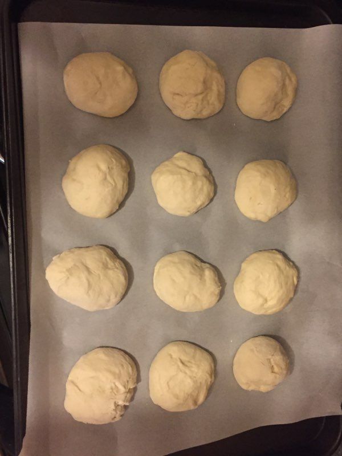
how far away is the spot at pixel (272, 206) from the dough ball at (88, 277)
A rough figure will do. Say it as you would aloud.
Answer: Eight inches.
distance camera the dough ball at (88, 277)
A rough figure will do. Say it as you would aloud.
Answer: Nineteen inches.
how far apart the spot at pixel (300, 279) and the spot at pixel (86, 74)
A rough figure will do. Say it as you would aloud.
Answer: Thirteen inches.
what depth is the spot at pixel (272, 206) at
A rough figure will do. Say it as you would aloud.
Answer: Twenty inches.
